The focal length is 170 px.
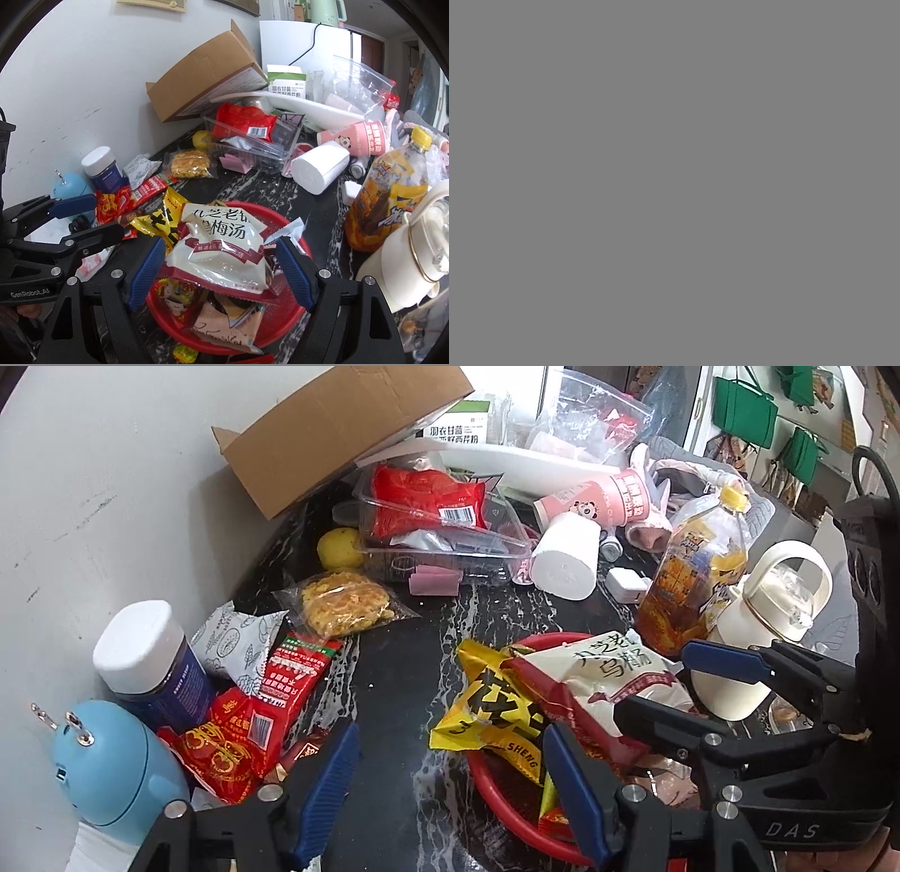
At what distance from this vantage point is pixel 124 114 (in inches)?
13.55

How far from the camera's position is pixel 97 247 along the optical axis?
0.093 meters

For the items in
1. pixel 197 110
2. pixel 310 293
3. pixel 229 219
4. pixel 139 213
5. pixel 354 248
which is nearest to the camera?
pixel 310 293

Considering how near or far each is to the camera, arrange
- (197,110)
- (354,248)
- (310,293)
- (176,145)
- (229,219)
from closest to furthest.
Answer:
(310,293)
(229,219)
(354,248)
(197,110)
(176,145)

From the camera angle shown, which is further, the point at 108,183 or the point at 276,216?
the point at 108,183

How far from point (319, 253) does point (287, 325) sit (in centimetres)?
13.7

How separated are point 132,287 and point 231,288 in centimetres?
6.6

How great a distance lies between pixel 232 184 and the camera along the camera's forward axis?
1.095ft

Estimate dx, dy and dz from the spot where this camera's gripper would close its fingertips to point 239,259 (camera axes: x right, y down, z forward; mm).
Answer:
(12, 11, -15)

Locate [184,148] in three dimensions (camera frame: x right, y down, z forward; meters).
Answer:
(-0.100, -0.117, 0.454)

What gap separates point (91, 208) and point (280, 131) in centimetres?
36.7

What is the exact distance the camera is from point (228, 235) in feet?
0.411

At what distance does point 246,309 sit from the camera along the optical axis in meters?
0.111

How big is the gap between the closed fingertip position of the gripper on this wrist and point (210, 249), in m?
0.012

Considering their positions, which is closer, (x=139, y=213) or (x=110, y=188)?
(x=139, y=213)

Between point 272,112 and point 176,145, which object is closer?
point 272,112

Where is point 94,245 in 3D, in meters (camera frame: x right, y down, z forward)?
(-0.086, 0.037, 0.090)

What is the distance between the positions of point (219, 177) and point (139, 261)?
0.284 metres

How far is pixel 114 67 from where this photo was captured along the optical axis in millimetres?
261

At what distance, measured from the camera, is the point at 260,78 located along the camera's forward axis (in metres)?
0.334

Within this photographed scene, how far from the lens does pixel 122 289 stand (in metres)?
0.064

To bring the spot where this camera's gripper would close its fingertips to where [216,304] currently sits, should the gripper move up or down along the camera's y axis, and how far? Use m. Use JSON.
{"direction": "down", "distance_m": 0.060}

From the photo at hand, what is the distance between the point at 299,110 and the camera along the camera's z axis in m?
0.394

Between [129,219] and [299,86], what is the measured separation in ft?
1.918

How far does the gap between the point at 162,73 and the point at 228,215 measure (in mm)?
457

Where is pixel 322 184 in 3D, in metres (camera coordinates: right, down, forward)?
(0.177, -0.011, 0.264)

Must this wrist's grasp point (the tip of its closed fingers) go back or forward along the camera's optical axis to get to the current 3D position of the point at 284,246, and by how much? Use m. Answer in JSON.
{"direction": "back", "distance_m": 0.028}
